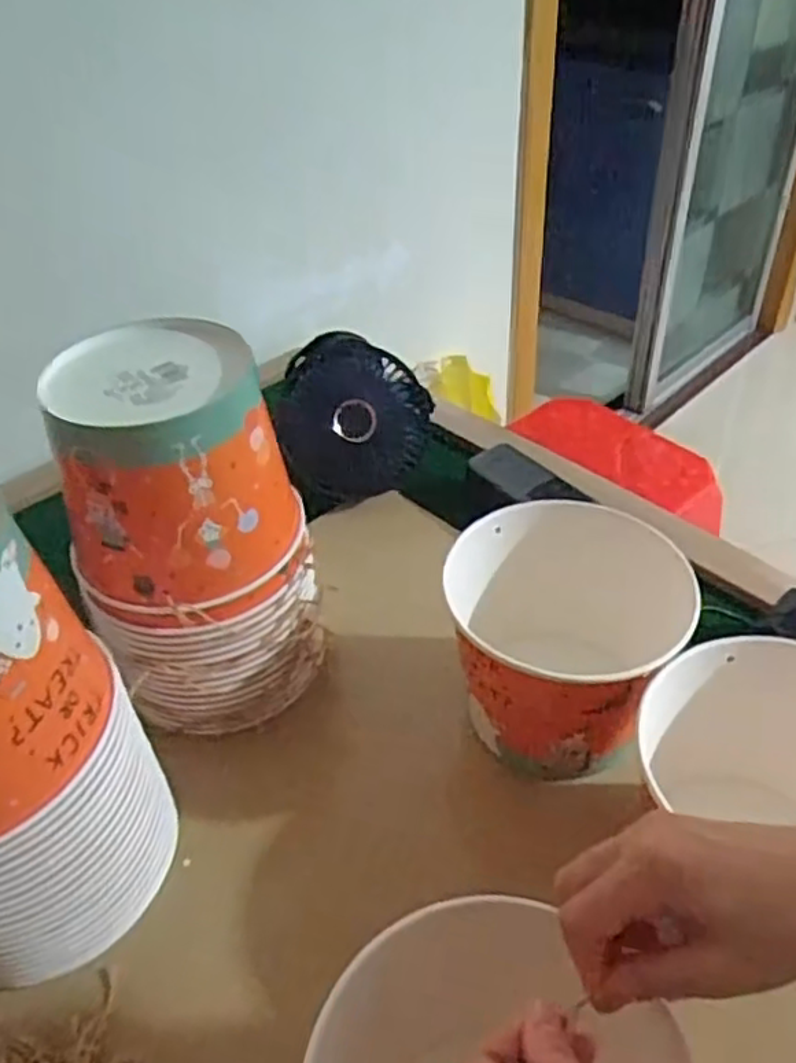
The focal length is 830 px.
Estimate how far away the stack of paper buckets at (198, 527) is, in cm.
59.0
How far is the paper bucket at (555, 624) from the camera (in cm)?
60.0
